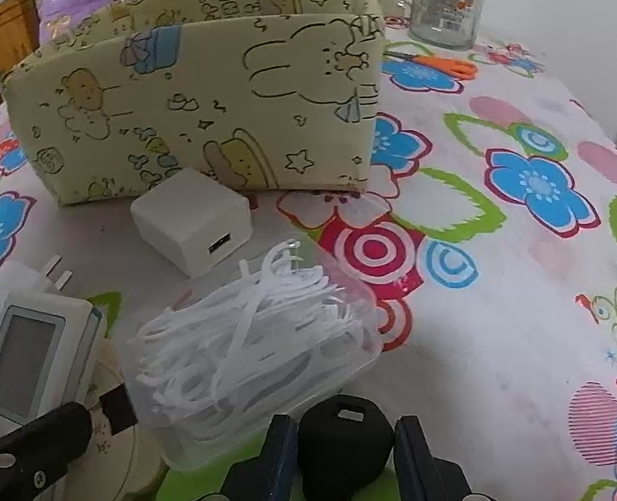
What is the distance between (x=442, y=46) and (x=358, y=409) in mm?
427

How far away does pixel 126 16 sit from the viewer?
0.26 meters

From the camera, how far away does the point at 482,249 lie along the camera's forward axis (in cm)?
18.7

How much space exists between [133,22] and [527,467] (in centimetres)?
38.2

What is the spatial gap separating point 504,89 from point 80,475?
415 mm

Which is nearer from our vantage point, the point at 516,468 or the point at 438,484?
the point at 438,484

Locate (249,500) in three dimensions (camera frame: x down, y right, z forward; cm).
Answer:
(5.1, -1.3, 7.1)

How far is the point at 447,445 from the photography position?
0.12 meters

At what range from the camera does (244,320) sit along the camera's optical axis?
0.14 metres

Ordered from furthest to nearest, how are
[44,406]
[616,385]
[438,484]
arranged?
[616,385] → [44,406] → [438,484]

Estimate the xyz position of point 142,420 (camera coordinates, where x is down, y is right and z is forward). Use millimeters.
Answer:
(56, -59, 122)

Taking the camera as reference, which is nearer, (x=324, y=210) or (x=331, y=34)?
(x=331, y=34)

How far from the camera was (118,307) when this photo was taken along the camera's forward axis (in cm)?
17.1

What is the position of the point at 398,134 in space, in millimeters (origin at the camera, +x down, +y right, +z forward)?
(-80, 58, 260)

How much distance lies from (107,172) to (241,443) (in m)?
0.17

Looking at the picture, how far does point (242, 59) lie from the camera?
15.6 cm

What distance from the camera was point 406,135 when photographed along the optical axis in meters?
0.26

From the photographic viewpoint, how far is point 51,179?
20.7 centimetres

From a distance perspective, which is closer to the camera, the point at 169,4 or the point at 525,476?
the point at 525,476

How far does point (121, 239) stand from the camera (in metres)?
0.20

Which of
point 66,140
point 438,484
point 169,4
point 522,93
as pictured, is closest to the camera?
point 438,484

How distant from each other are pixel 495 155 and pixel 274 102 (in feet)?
0.51

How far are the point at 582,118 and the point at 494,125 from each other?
0.13 m
